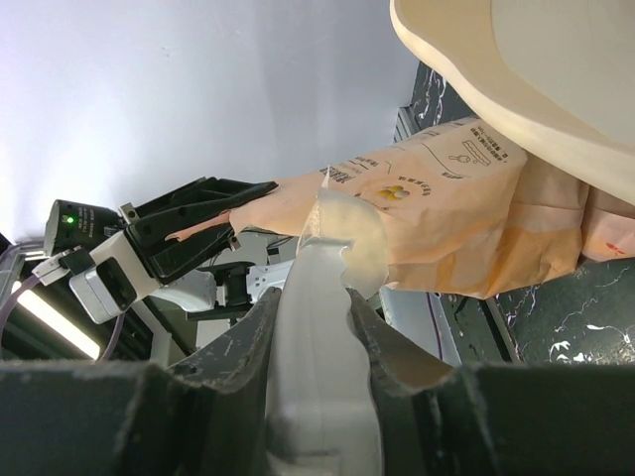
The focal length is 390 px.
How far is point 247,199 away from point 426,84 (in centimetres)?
42.7

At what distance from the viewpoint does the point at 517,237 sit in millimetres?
284

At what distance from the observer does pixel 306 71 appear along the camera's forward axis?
0.680m

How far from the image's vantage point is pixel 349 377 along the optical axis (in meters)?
0.089

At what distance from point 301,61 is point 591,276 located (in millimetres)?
549

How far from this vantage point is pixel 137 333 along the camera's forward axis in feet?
13.165

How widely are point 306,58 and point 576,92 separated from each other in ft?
1.712

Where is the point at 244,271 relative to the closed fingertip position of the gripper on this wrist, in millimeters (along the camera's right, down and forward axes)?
(-131, 31, 525)

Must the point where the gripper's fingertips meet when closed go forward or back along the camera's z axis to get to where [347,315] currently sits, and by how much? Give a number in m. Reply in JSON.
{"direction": "back", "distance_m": 0.035}

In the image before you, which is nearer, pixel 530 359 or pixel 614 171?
pixel 614 171

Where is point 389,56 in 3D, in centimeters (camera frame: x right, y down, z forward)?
(11.9, -32.5, 67.5)

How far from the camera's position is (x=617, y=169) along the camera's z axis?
12.7 cm

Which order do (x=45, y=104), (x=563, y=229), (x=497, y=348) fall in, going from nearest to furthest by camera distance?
(x=563, y=229)
(x=497, y=348)
(x=45, y=104)

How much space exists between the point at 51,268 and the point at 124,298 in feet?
0.190

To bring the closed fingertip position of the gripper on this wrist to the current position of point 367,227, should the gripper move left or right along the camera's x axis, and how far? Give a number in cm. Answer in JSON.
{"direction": "right", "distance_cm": 2.3}

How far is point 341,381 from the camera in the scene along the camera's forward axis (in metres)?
0.088

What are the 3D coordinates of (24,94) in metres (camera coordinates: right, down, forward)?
(-0.503, -0.250, 0.651)

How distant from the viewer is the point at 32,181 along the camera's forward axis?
80.2 cm

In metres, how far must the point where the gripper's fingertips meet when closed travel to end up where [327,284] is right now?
0.017

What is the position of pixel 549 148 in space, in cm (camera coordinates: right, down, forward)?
(8.6, -3.5, 14.5)

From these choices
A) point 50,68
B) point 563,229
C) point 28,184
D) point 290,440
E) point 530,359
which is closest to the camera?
point 290,440

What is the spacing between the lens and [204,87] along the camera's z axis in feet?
2.239

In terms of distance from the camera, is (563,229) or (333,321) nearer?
(333,321)

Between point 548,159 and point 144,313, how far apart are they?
4.472 meters

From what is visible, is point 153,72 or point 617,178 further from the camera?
point 153,72

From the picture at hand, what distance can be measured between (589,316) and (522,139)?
0.241 m

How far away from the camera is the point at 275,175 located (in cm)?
87.5
